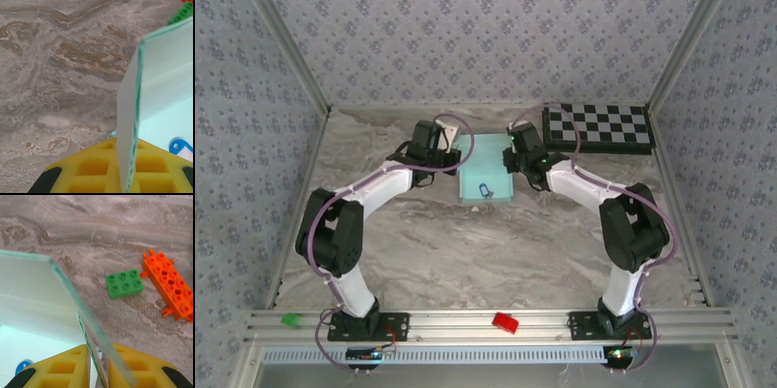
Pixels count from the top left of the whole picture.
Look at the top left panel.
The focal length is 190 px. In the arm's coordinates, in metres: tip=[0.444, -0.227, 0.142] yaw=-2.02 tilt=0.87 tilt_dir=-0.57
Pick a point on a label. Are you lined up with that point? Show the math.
Label: pixel (188, 150)
Spot straight below the gripper: (106, 154)
Gap right in the picture ≈ 0.086 m
Gap up in the picture ≈ 0.004 m
Picture right, in the arm's axes = (cos(yaw), sin(yaw)) = (cos(-2.02), sin(-2.02)) = (-0.434, -0.901)
Picture up, in the arm's axes = (-sin(yaw), cos(yaw)) = (0.901, -0.434)
Move = gap right × picture right + gap up × picture up = 0.086 × (-0.434, -0.901) + 0.004 × (0.901, -0.434) = (-0.034, -0.079) m
New position = tip + move = (0.444, -0.227) + (-0.034, -0.079) = (0.410, -0.306) m
Distance to move = √((-0.034)² + (-0.079)²) = 0.086 m
Lined up (within 0.02 m)? 0.086 ≥ 0.02, so no
